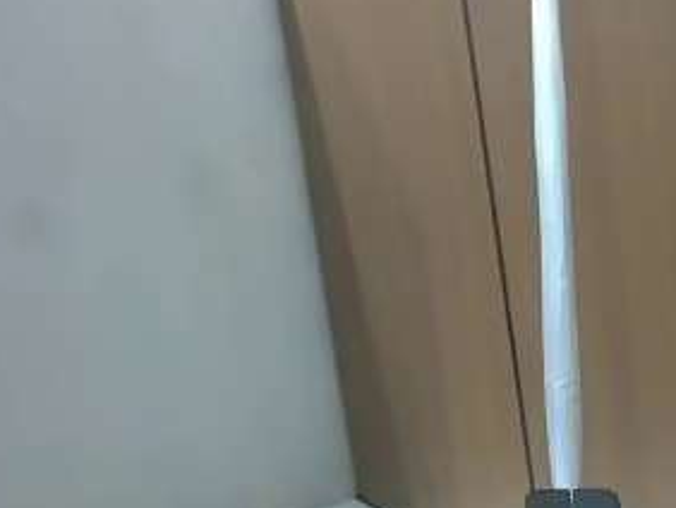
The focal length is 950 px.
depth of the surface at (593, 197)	0.541 m.
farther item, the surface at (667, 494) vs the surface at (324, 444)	The surface at (324, 444).
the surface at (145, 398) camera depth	0.908 m.
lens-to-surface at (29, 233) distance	0.870 m.
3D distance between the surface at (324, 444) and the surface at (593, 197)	0.518 m.
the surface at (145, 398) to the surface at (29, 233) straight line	0.178 m.
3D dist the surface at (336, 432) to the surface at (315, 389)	0.052 m.
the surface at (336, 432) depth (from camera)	0.982 m.
